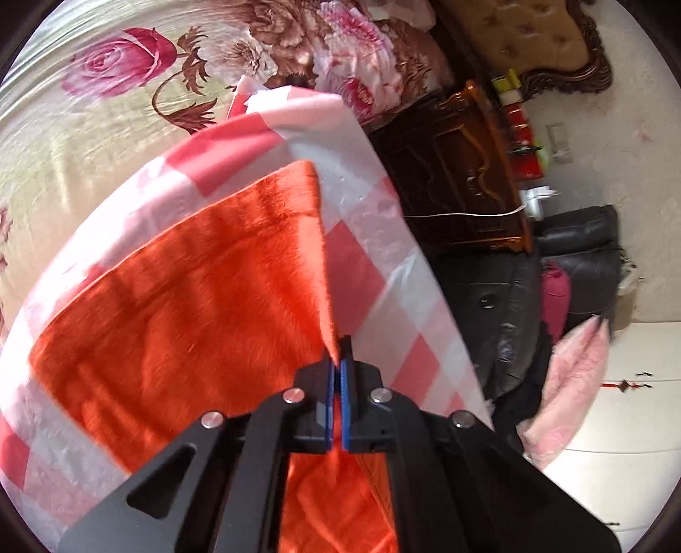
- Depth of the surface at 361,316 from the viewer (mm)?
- ~147 millimeters
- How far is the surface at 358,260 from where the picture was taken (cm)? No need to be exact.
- ~15 centimeters
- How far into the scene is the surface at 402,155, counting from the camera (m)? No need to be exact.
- ~0.73 meters
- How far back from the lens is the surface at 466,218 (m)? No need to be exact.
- ~0.75 meters
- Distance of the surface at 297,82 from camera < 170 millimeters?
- No
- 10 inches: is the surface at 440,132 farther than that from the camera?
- Yes
